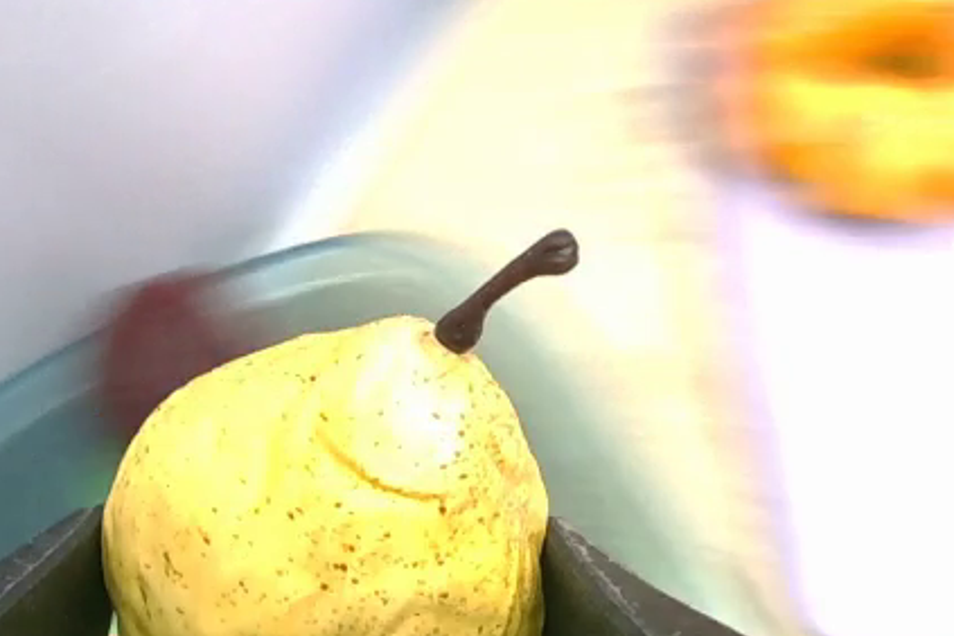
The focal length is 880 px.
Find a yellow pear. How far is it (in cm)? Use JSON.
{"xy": [328, 506], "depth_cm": 10.9}
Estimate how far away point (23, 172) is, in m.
0.271
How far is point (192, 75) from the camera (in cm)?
32.8
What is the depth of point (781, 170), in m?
0.377
